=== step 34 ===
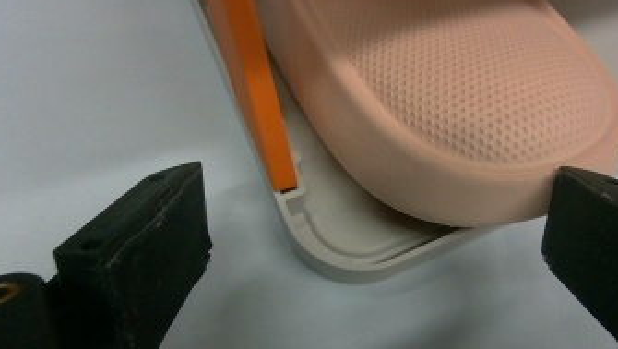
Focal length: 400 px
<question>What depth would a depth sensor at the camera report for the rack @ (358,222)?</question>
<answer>11.6 cm</answer>
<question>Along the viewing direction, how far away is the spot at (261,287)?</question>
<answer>11.0 cm</answer>
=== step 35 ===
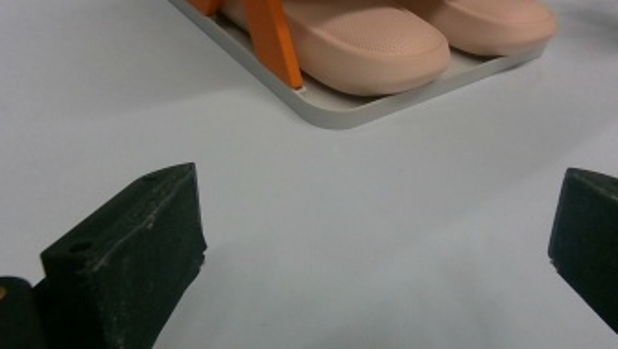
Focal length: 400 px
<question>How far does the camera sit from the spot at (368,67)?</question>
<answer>20.8 cm</answer>
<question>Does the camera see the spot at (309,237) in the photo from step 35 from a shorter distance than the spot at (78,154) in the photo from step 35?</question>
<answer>yep</answer>
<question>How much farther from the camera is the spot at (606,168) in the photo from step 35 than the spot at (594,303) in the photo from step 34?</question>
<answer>12.8 cm</answer>
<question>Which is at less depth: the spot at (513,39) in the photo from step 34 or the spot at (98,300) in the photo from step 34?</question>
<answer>the spot at (98,300) in the photo from step 34</answer>
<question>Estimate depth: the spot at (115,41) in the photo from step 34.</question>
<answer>16.5 cm</answer>
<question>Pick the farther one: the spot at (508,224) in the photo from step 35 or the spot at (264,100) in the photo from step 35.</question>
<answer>the spot at (264,100) in the photo from step 35</answer>
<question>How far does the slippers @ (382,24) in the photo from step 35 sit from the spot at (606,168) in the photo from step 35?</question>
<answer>14.6 cm</answer>
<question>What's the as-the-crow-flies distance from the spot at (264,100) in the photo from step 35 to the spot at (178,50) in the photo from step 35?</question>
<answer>7.9 cm</answer>
